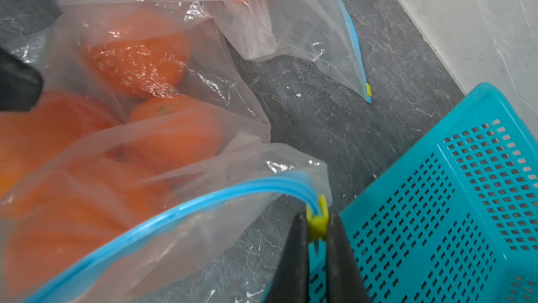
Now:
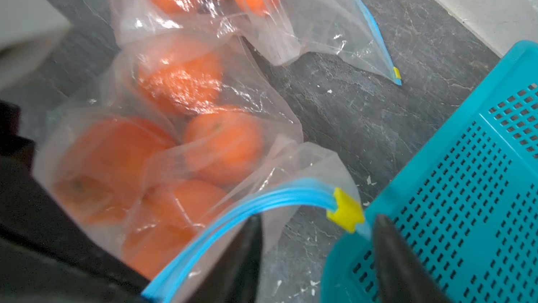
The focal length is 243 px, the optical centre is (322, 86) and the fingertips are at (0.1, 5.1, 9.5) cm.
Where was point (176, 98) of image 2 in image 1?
[129, 75]
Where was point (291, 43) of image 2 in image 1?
[267, 41]
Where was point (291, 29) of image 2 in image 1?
[269, 26]
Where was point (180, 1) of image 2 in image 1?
out of view
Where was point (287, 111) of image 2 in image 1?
[257, 109]
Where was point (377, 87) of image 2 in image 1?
[346, 99]
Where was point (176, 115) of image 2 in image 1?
[126, 94]
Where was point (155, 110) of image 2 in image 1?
[100, 84]
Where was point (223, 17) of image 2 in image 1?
[194, 0]
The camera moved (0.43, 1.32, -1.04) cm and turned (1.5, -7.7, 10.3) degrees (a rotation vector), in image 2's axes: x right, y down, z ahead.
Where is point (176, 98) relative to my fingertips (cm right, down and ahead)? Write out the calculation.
Same point in image 1: (129, 75)
Lens distortion: small, but non-square pixels can throw off triangulation
Depth by eye ≈ 22.9 cm
Right of the camera = (x − centre x) × depth ÷ focal length = (176 − 322) × 22.9 ÷ 243 = -13.8 cm
Down from the camera = (y − centre y) × depth ÷ focal length = (98 − 86) × 22.9 ÷ 243 = 1.1 cm
From the fingertips = (right, down, depth) − fingertips = (-13.8, 1.1, 22.9) − (0.1, 5.1, 9.5) = (-13.9, -4.0, 13.4) cm
Between the fingers? no
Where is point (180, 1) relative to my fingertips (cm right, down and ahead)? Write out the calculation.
Same point in image 1: out of view, so can't triangulate
Depth by eye ≈ 26.3 cm
Right of the camera ≈ -15.4 cm
Down from the camera ≈ -8.5 cm
From the fingertips = (right, down, depth) − fingertips = (-15.4, -8.5, 26.3) − (0.1, 5.1, 9.5) = (-15.5, -13.6, 16.8) cm
Between the fingers? no
